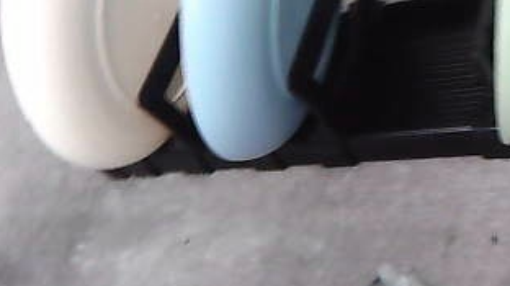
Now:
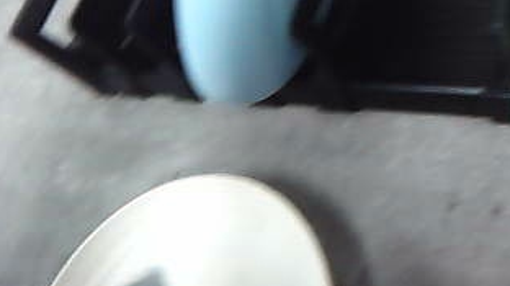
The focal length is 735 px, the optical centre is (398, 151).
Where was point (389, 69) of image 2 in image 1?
[385, 122]
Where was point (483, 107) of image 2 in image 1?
[473, 144]
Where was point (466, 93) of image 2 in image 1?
[456, 131]
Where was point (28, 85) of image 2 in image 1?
[47, 178]
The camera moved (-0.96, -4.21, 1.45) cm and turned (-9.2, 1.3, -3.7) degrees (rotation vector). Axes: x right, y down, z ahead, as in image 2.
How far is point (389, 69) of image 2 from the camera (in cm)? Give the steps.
Match in image 1: (385, 122)
Lens distortion: small
With the camera's turn undone = (385, 122) rotated by (9.2, -1.3, 3.7) degrees = (374, 1)
Disparity in y = 1 - 69 = -68 px
Pixels from centre = 1 - 151 = -150 px
Depth = (focal length * move down - pixels from centre * move ahead) / disparity = (735 * (-4.21) - (-150) * 1.45) / (-68) = (-3094.35 - (-217.5)) / (-68) = -2876.85 / (-68) = 42.3 cm
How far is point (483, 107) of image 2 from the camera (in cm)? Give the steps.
Match in image 1: (473, 144)
Lens distortion: small
With the camera's turn undone = (473, 144) rotated by (9.2, -1.3, 3.7) degrees = (461, 29)
Disparity in y = 29 - 107 = -78 px
Pixels from centre = 29 - 151 = -122 px
Depth = (focal length * move down - pixels from centre * move ahead) / disparity = (735 * (-4.21) - (-122) * 1.45) / (-78) = (-3094.35 - (-176.9)) / (-78) = -2917.45 / (-78) = 37.4 cm
